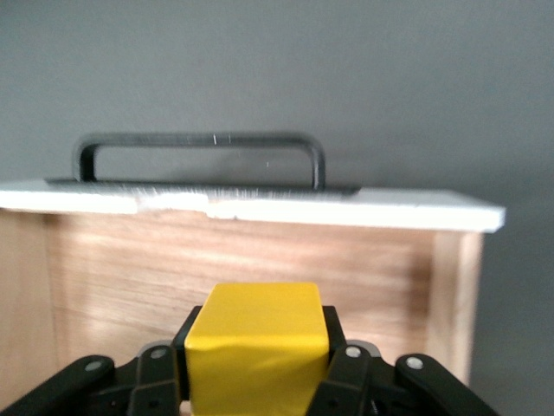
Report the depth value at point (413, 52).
0.293 m
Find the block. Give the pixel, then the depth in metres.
(256, 347), 0.107 m
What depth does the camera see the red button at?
not visible
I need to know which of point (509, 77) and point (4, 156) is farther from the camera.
point (4, 156)
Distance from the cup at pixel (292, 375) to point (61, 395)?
not found
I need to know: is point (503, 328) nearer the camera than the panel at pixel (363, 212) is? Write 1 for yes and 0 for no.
0
